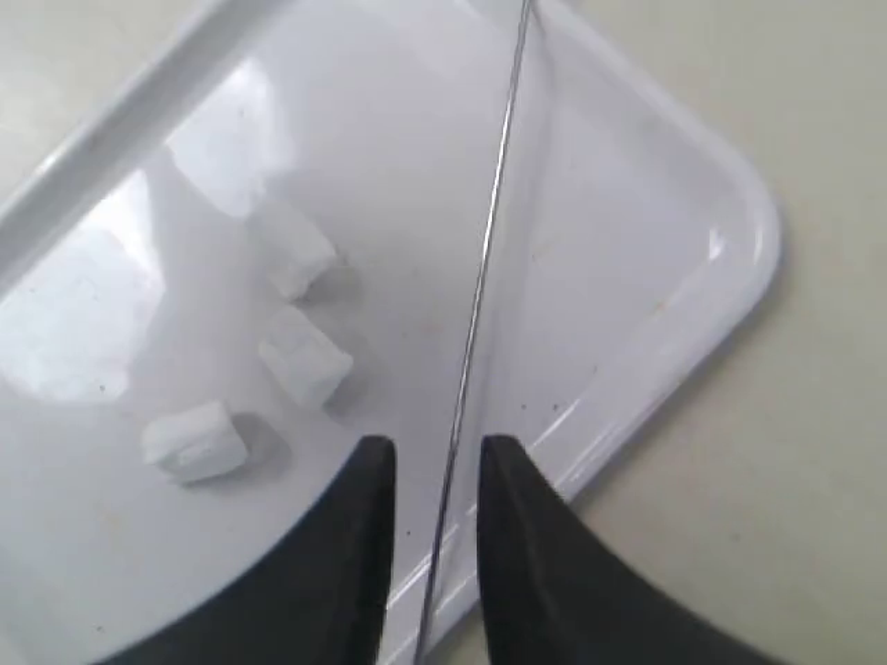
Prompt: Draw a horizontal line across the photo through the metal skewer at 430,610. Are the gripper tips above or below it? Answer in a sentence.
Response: The gripper tips appear above the metal skewer at 430,610 in the photo.

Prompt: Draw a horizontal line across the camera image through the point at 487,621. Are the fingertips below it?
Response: No.

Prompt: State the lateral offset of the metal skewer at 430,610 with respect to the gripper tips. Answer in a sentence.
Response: I'd say 2 millimeters to the left.

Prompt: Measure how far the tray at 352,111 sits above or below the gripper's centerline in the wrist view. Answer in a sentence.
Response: I'd say 52 millimeters up.

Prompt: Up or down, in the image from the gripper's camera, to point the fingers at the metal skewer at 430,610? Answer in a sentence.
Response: I'd say down.

